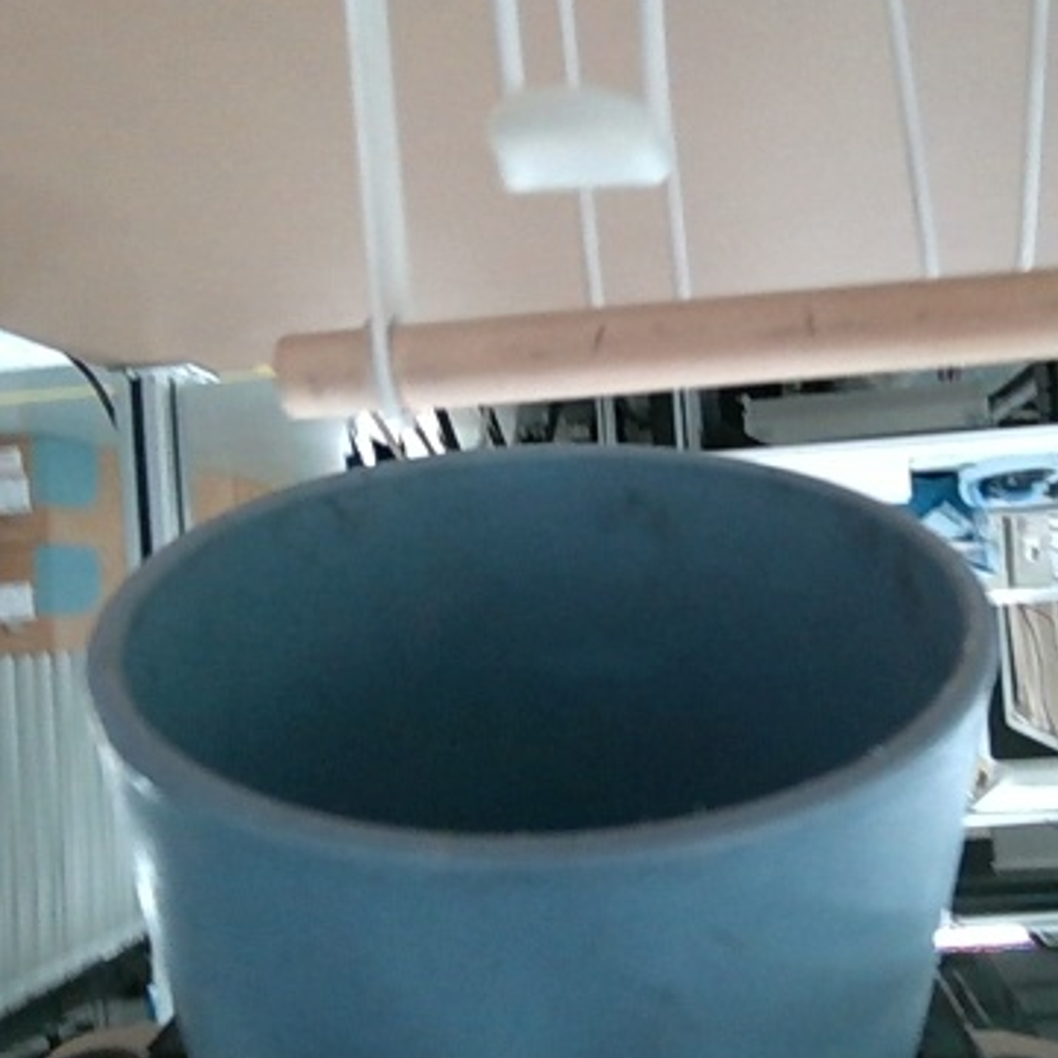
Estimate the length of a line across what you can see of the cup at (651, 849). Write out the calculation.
Physical span ≈ 5.8 cm
Edge pixels: (136, 849), (959, 849)
Apparent span = 959 - 136 = 823 px
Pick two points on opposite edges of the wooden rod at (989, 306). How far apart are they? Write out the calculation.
Physical span ≈ 1.3 cm
Edge pixels: (987, 275), (995, 363)
Apparent span = √((995 - 987)² + (363 - 275)²) = 88 px
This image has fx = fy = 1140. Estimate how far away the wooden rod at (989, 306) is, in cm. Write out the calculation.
Distance from the camera = focal length · physical span / apparent span = 1140 · 1.3 / 88 = 16.8 cm
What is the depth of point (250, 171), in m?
0.514
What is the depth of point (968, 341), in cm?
17.1
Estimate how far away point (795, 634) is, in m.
0.117
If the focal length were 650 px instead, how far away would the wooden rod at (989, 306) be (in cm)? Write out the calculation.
Distance from the camera = focal length · physical span / apparent span = 650 · 1.3 / 88 = 9.6 cm
